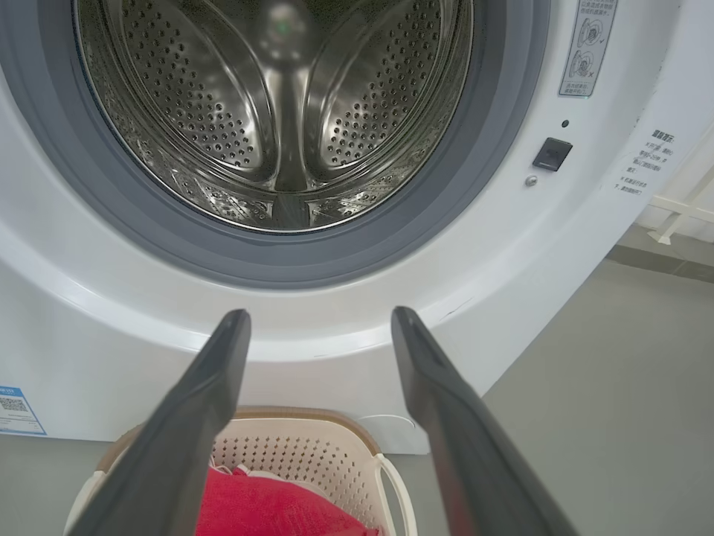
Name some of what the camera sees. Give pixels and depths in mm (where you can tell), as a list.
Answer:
- drum (282, 112)
- basket (305, 447): 438 mm

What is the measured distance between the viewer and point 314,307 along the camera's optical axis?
1.139 feet

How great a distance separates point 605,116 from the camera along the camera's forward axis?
264 mm

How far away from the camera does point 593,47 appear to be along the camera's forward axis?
240 mm

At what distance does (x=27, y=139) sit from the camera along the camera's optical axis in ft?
0.710

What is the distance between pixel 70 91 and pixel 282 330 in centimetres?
25.2

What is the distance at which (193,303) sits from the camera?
325mm

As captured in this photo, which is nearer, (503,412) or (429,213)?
(429,213)

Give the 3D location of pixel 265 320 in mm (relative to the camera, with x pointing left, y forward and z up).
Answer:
(90, 348, -52)

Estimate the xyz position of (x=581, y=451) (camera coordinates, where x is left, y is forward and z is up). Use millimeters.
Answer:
(-438, 718, -358)

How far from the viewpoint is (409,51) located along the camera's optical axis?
1.660 feet

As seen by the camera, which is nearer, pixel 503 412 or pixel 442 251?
pixel 442 251

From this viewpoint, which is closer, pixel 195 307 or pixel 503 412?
pixel 195 307

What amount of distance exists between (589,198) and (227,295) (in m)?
0.306

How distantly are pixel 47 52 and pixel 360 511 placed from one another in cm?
52.9

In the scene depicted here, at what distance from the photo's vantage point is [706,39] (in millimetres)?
219

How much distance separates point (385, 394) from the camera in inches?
16.12

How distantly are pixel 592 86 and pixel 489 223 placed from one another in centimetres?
11.2
